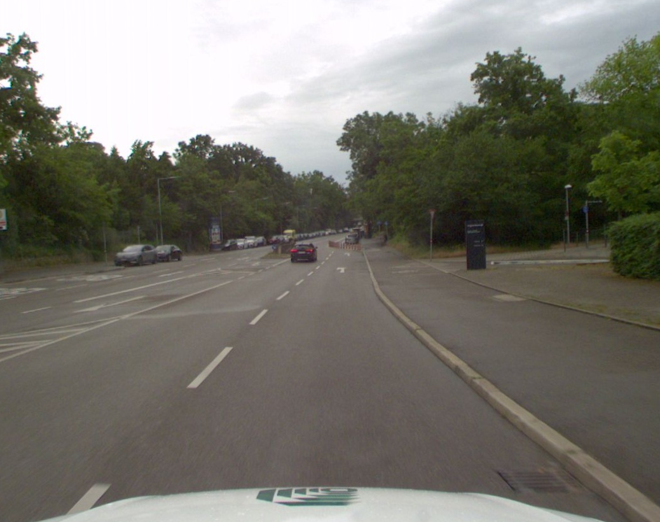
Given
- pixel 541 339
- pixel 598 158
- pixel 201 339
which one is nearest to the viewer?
pixel 541 339

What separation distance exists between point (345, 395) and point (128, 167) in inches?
2867

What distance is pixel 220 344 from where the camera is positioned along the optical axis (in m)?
10.2

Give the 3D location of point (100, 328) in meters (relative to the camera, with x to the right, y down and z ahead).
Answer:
(-4.79, 1.36, 12.55)

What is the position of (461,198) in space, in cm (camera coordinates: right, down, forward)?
(867, -414, 4182)

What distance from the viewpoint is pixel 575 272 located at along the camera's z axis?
22.3 meters

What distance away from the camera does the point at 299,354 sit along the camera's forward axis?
9.17m

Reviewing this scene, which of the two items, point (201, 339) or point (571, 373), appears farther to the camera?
point (201, 339)

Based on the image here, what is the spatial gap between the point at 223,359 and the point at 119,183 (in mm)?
59527

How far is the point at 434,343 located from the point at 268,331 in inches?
139

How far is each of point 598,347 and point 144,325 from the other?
8529 mm

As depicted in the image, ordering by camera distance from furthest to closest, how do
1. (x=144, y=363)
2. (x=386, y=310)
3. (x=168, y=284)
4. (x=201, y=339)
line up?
(x=168, y=284)
(x=386, y=310)
(x=201, y=339)
(x=144, y=363)

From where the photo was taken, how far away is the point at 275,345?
1002cm

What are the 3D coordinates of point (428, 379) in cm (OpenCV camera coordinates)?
(115, 139, 741)

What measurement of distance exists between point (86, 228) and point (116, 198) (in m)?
9.06

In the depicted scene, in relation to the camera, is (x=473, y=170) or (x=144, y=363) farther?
(x=473, y=170)

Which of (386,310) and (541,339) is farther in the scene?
(386,310)

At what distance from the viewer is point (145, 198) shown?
65003 mm

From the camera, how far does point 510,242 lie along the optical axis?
4733 centimetres

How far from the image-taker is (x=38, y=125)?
38.8m

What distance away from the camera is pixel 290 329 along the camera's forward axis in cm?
1209

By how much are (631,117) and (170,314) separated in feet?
121

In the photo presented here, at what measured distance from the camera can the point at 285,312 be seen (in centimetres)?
1523
